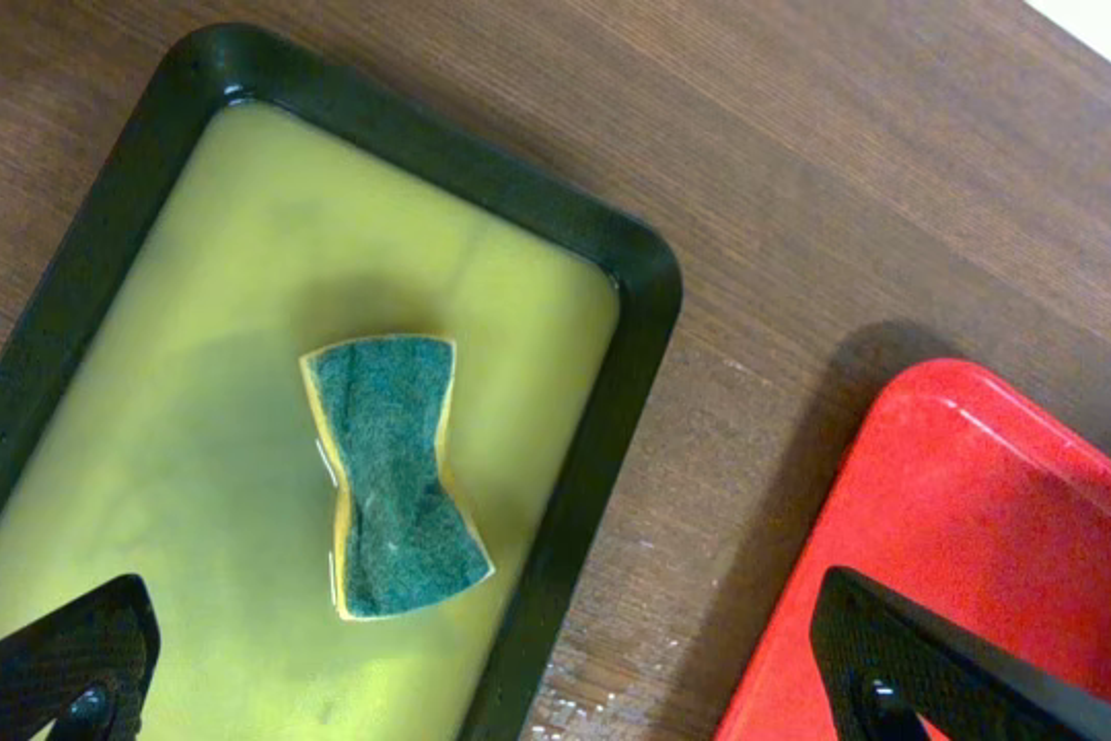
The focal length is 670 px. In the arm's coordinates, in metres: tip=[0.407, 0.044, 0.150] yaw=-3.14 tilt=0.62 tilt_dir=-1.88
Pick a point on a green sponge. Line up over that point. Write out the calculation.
Green sponge: pixel (408, 546)
Spot straight below the gripper: (402, 521)
Error right in the image ~ 0.002 m
Error up in the image ~ -0.008 m
Image right, in the arm's axes = (cos(yaw), sin(yaw)) = (cos(-3.14), sin(-3.14)) = (-1.000, -0.002)
Image up, in the arm's axes = (-sin(yaw), cos(yaw)) = (0.002, -1.000)
Move = error right * image right + error up * image up = 0.002 * (-1.000, -0.002) + (-0.008) * (0.002, -1.000) = (-0.002, 0.008) m
Target = tip + move = (0.407, 0.044) + (-0.002, 0.008) = (0.405, 0.052) m
Distance to move = sqrt((-0.002)**2 + 0.008**2) = 0.008 m
Lined up before moving (within 0.02 m)? 0.008 < 0.02, so yes
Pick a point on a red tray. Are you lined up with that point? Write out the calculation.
Red tray: pixel (984, 513)
Spot straight below the gripper: (402, 521)
Error right in the image ~ 0.272 m
Error up in the image ~ -0.002 m
Image right, in the arm's axes = (cos(yaw), sin(yaw)) = (cos(-3.14), sin(-3.14)) = (-1.000, -0.002)
Image up, in the arm's axes = (-sin(yaw), cos(yaw)) = (0.002, -1.000)
Move = error right * image right + error up * image up = 0.272 * (-1.000, -0.002) + (-0.002) * (0.002, -1.000) = (-0.272, 0.001) m
Target = tip + move = (0.407, 0.044) + (-0.272, 0.001) = (0.135, 0.045) m
Distance to move = sqrt((-0.272)**2 + 0.001**2) = 0.272 m
Lined up (within 0.02 m)? 0.272 >= 0.02, so no
